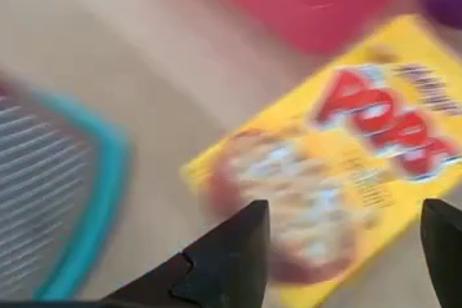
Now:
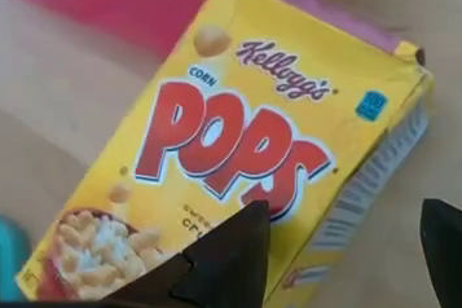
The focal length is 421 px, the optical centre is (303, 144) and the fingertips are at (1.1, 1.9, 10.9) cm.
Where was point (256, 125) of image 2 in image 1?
[410, 116]
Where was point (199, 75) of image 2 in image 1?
[372, 71]
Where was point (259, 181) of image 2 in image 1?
[405, 152]
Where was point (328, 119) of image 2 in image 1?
out of view
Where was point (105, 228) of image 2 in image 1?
[279, 150]
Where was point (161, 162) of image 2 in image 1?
[330, 118]
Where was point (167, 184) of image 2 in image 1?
[334, 134]
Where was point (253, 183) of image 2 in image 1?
[401, 151]
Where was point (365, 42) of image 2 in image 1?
out of view
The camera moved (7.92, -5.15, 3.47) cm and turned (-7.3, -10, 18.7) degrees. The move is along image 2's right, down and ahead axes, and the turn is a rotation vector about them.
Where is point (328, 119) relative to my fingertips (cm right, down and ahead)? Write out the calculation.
Match in image 1: out of view, so can't triangulate
Depth by eye ≈ 10.9 cm
Right of the camera = (x - centre x) · depth / focal length = (328 - 303) · 10.9 / 421 = 0.6 cm
Down from the camera = (y - centre y) · depth / focal length = (119 - 144) · 10.9 / 421 = -0.6 cm
From the fingertips = (right, down, depth) - fingertips = (0.6, -0.6, 10.9) - (1.1, 1.9, 10.9) = (-0.5, -2.5, 0.0) cm
If I closed now, would that point be between the fingertips? no
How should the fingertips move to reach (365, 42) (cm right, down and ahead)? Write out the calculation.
Match in image 1: out of view, so can't triangulate
Depth by eye ≈ 11.4 cm
Right of the camera = (x - centre x) · depth / focal length = (365 - 303) · 11.4 / 421 = 1.7 cm
Down from the camera = (y - centre y) · depth / focal length = (42 - 144) · 11.4 / 421 = -2.8 cm
From the fingertips = (right, down, depth) - fingertips = (1.7, -2.8, 11.4) - (1.1, 1.9, 10.9) = (0.6, -4.7, 0.5) cm
If I closed now, would that point be between the fingertips? no
